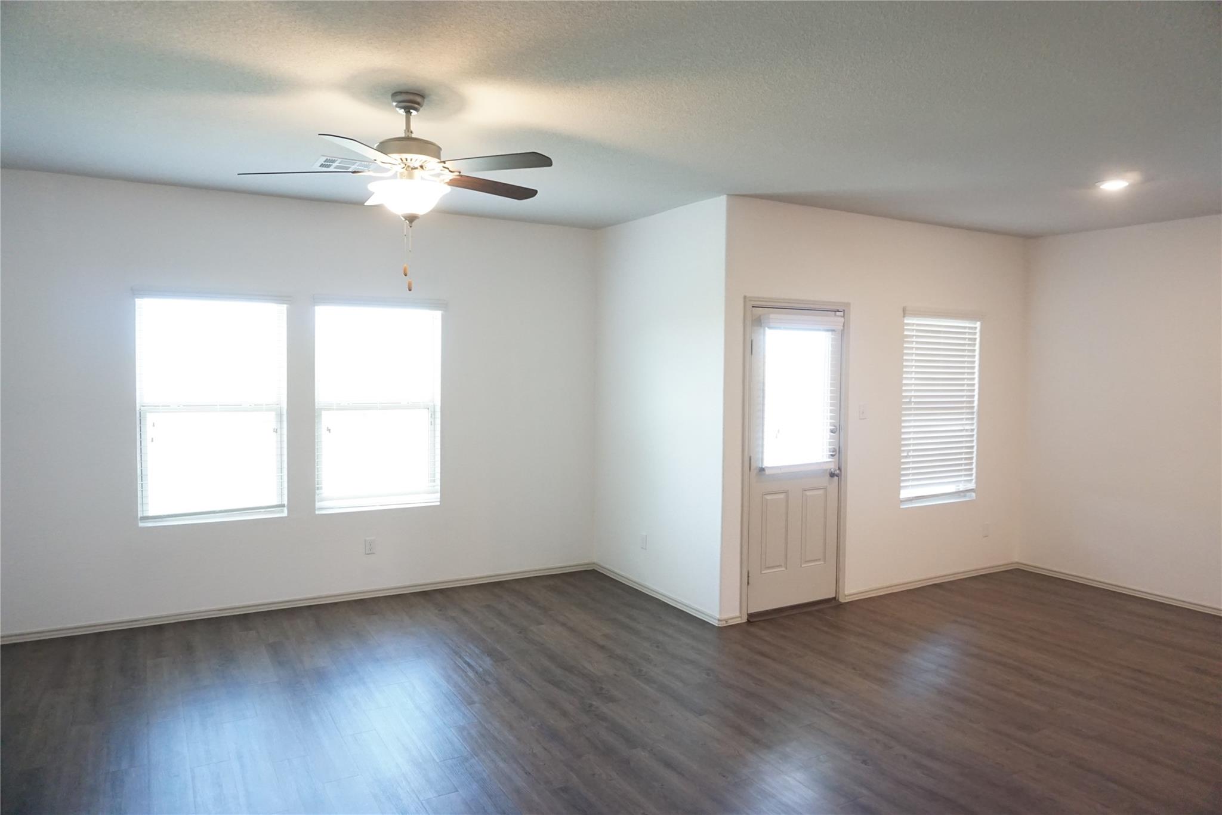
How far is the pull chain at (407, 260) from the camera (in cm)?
328.7
